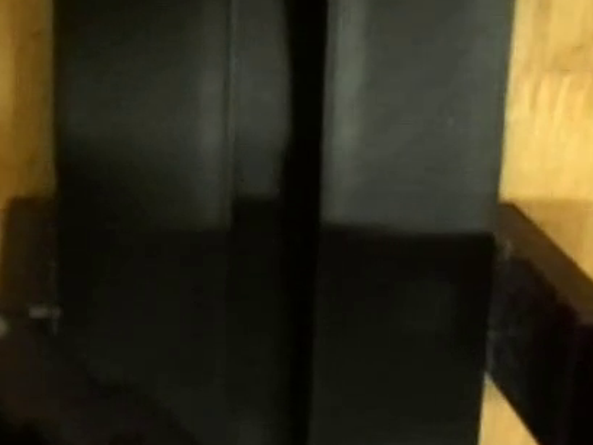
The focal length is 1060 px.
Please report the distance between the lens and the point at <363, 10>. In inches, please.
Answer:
That's 5.8in.
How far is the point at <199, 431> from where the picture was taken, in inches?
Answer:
Looks like 6.3in.
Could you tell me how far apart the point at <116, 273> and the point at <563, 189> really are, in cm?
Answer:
About 7.6cm apart.
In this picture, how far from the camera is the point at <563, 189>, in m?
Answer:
The camera is 0.184m from the point at <563, 189>.
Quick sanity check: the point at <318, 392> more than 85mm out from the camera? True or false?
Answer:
True.
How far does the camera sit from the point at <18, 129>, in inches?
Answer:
I'd say 6.2in.
